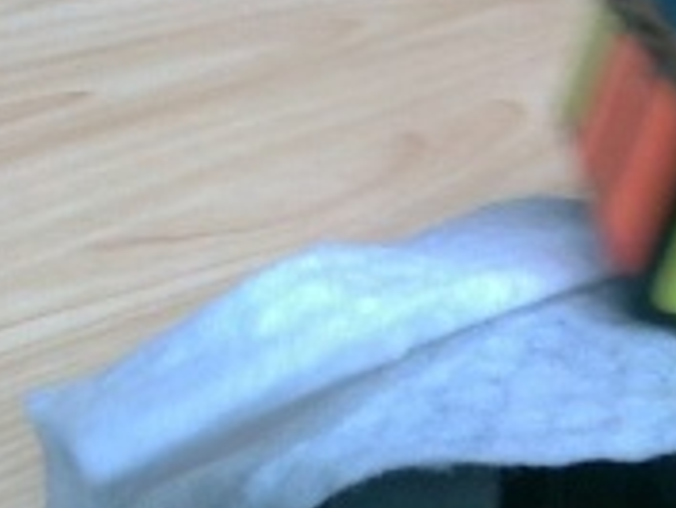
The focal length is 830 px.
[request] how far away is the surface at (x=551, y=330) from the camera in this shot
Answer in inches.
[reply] About 3.3 inches from the camera.
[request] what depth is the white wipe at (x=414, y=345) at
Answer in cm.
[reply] Close to 8.7 centimeters.
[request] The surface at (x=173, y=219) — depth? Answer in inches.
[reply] The depth is 8.4 inches.
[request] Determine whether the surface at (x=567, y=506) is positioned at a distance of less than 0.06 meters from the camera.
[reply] No.
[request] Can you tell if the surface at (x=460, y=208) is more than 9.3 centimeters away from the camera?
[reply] Yes.
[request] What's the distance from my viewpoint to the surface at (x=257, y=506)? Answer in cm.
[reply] The surface at (x=257, y=506) sits about 8.0 centimeters away.
